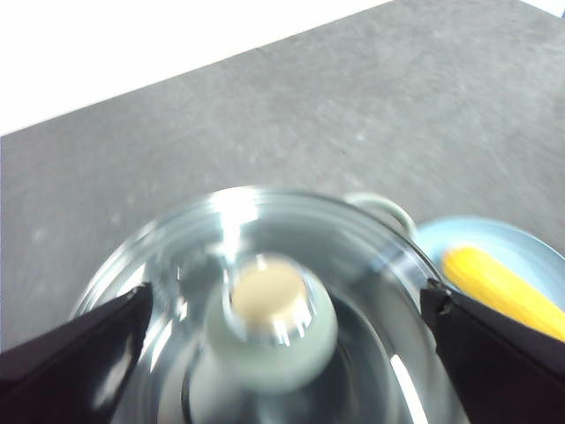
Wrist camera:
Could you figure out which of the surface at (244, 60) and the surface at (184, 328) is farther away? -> The surface at (244, 60).
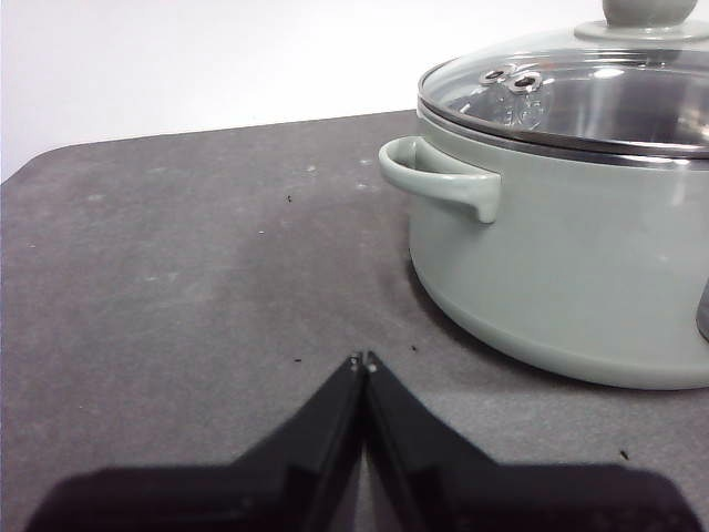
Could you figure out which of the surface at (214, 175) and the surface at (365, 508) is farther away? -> The surface at (214, 175).
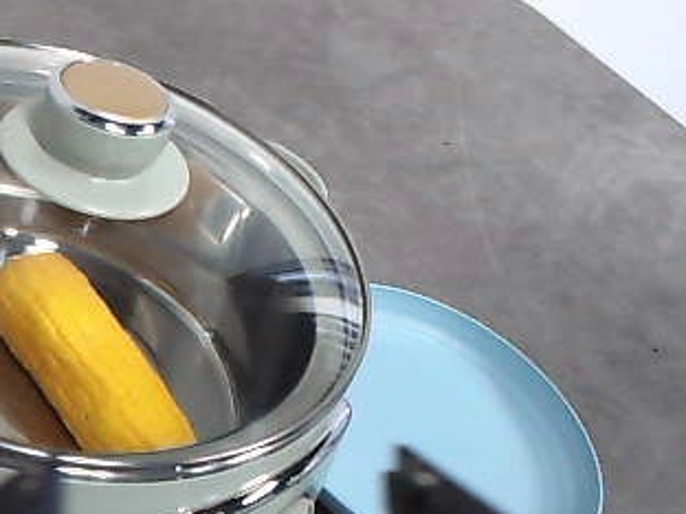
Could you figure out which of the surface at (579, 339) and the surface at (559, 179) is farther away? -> The surface at (559, 179).
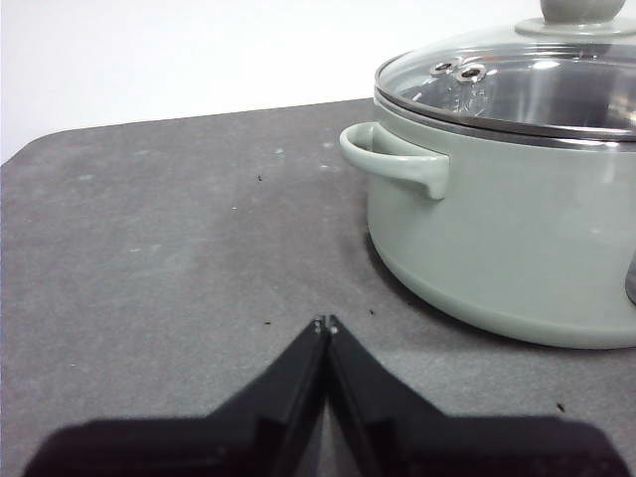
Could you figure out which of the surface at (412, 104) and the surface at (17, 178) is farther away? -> The surface at (17, 178).
